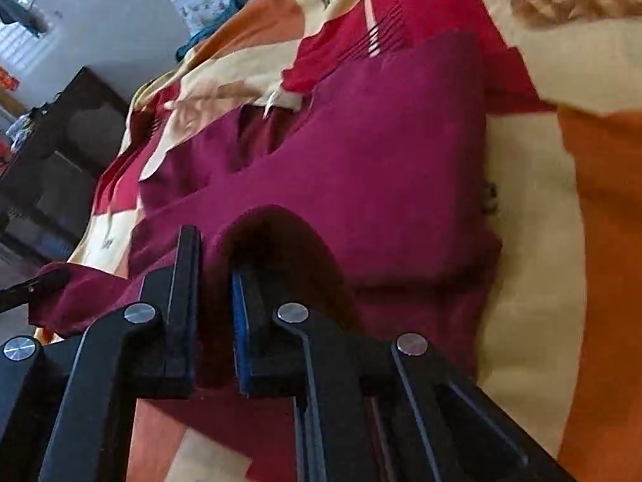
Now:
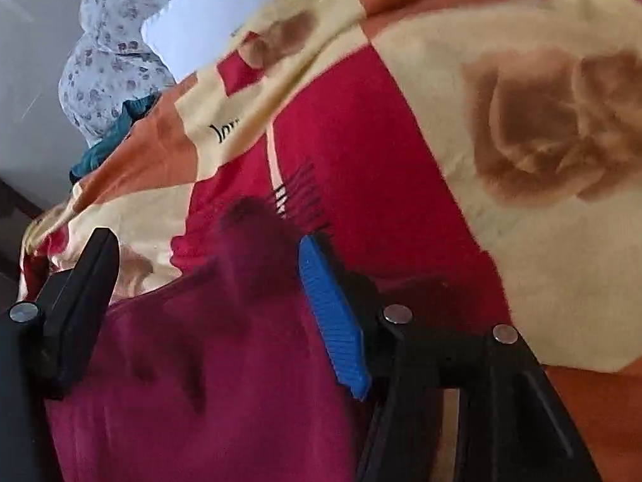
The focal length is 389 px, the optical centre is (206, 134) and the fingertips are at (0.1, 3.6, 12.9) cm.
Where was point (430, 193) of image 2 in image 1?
[479, 22]
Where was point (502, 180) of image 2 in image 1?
[529, 18]
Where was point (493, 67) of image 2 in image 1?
out of view
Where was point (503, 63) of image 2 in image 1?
out of view
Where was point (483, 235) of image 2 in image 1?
[512, 43]
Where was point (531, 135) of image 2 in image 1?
out of view
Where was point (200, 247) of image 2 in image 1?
[307, 76]
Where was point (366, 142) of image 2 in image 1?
out of view
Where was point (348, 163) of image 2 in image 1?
[425, 4]
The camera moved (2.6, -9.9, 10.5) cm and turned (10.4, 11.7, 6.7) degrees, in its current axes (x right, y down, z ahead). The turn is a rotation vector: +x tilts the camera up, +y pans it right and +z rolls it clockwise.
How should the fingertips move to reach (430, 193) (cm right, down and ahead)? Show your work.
In image 1: (479, 22)
Lens distortion: too large to triangulate
Depth by eye ≈ 20.2 cm
Right of the camera ≈ 13.3 cm
Down from the camera ≈ 3.5 cm
Offset = (right, down, depth) - fingertips = (13.3, 3.5, 20.2) - (0.1, 3.6, 12.9) = (13.2, -0.1, 7.3) cm
Between the fingers? no
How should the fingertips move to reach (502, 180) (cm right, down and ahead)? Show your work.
In image 1: (529, 18)
Lens distortion: too large to triangulate
Depth by eye ≈ 17.3 cm
Right of the camera ≈ 16.8 cm
Down from the camera ≈ 2.6 cm
Offset = (right, down, depth) - fingertips = (16.8, 2.6, 17.3) - (0.1, 3.6, 12.9) = (16.7, -1.0, 4.4) cm
Between the fingers? no
